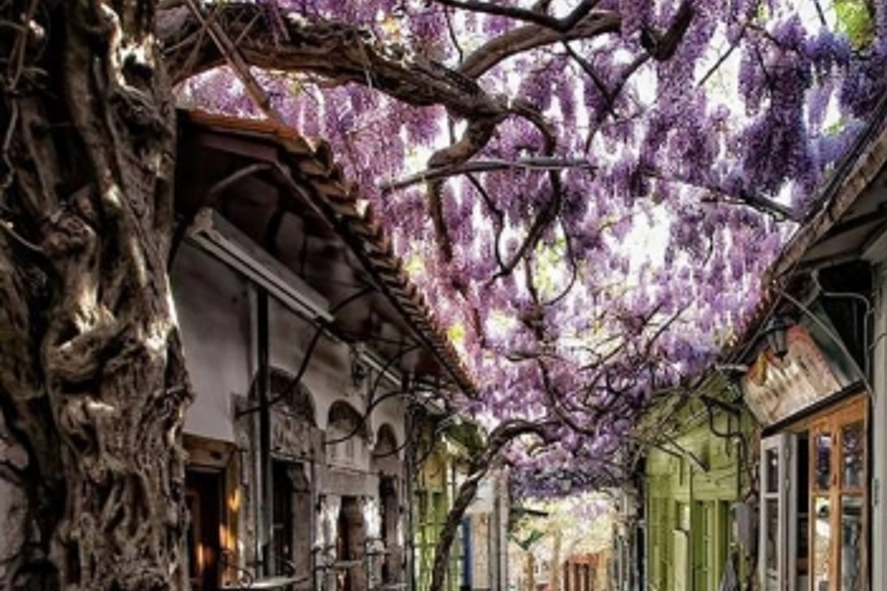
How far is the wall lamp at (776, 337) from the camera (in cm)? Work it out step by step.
Edges: (779, 315), (775, 358)
Physical size ~ 28.7 cm
Size in pixels = sqrt((779 - 775)**2 + (358 - 315)**2) = 43 px
Focal length ~ 930 px
Depth = focal length * physical size / size in pixels = 930 * 28.7 / 43 = 620.7 cm
